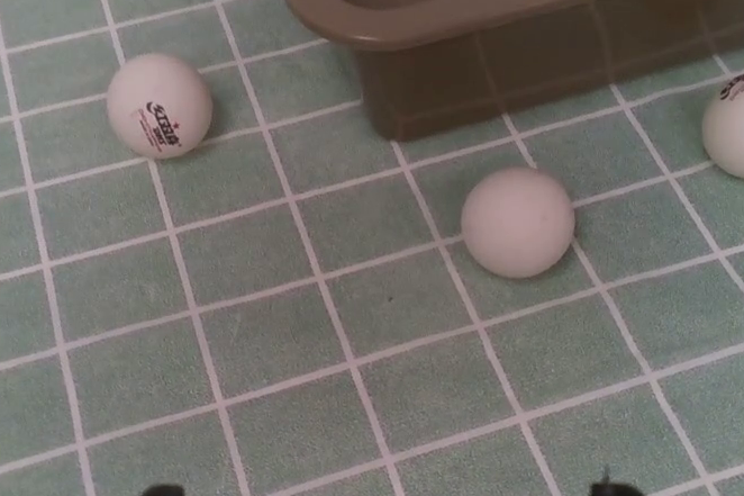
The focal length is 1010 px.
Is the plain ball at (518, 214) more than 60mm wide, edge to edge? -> Nope.
